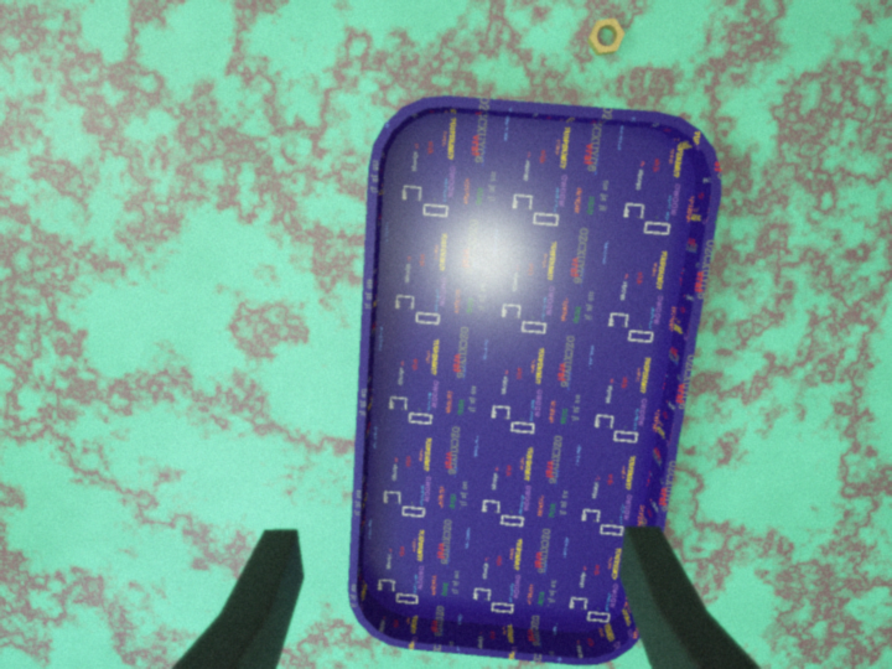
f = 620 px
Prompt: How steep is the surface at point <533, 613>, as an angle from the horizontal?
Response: 0°

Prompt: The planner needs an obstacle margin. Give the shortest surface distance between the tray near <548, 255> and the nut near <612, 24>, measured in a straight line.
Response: 3 cm

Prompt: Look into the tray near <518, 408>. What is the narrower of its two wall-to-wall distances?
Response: 18 cm

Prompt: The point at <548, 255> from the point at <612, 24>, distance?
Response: 13 cm

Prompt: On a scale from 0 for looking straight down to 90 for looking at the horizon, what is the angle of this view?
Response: 13°

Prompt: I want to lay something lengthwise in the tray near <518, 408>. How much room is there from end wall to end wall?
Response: 32 cm

